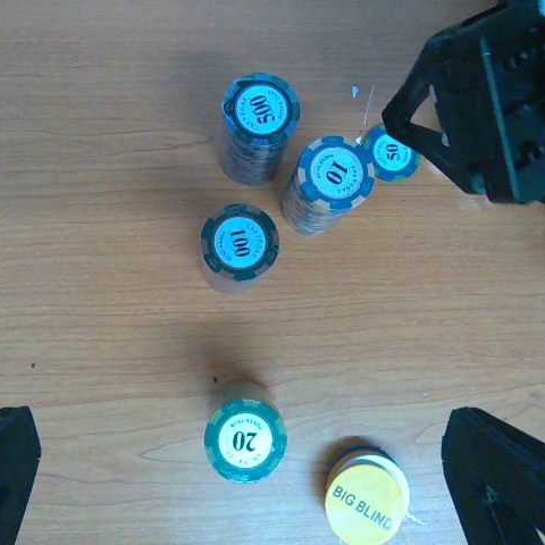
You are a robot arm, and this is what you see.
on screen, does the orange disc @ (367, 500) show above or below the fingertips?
Below
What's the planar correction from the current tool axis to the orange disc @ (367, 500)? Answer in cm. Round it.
Right: 8 cm / down: 16 cm
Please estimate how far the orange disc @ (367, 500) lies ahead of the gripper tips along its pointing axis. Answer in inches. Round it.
Around 4 in
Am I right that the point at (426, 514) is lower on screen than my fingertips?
Yes
